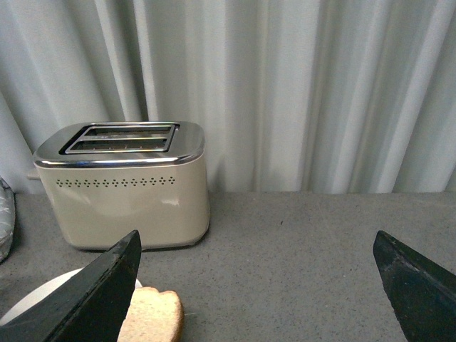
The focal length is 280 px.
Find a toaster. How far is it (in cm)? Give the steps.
Pixel: (125, 185)
Edge pixels: (43, 186), (206, 184)
Span in the image = sqrt((206 - 43)^2 + (186 - 184)^2) = 163 px
Real span: about 23.9 cm
Distance from the camera = focal length * real span / span in the image = 280 * 23.9 / 163 = 41.1 cm
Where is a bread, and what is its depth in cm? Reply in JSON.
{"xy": [153, 314], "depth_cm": 31.2}
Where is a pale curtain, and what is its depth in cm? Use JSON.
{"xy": [299, 93], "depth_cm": 53.1}
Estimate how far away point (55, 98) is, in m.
0.533
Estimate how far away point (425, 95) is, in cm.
54.7
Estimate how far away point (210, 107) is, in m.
0.580
